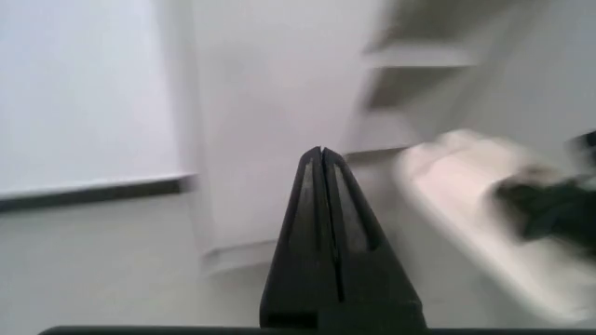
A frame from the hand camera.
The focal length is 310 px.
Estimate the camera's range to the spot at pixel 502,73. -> 55.2 centimetres.
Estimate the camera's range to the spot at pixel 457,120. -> 63.7 centimetres.
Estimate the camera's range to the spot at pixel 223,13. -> 34.1 centimetres.
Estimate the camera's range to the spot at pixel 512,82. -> 54.2 centimetres.
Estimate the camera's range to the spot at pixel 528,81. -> 52.2 centimetres.
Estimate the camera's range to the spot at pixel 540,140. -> 52.3 centimetres.
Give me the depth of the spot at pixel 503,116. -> 57.3 centimetres.
